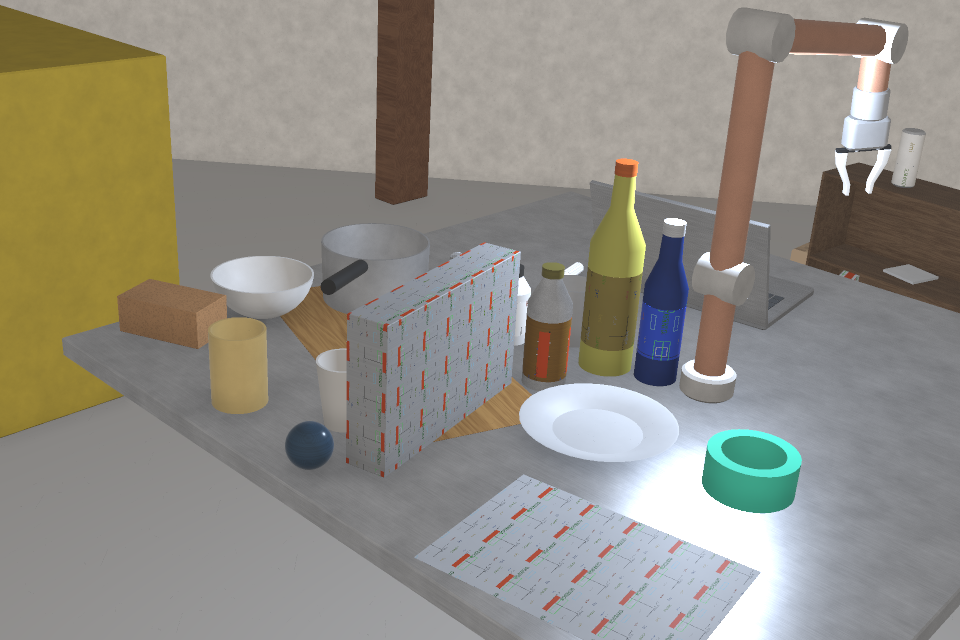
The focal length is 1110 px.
Given 3.3 meters, is the box at <170, 312> nearer the camera than that?
yes
what is distance of the spot at pixel <667, 277> to the camera
In meters, please.
Close to 1.48 meters.
Does the spot at pixel <528, 270> appear closer to the camera than the spot at pixel <683, 467> in this picture?
no
Distance of the bottle at <663, 311> from the lens? In meters, please.
It's 1.49 meters away.
So is the spot at pixel <215, 326> further from the camera than 0.7 meters, would you say?
yes
what's the real distance the bottle at <663, 311> to the box at <170, 312>
In meters, please.
Just about 0.69 meters.
i need the depth for the spot at pixel <417, 401>
In meters, please.
Roughly 1.31 meters from the viewpoint.
Is the spot at pixel <40, 89> out past 1 meter from the camera?
yes
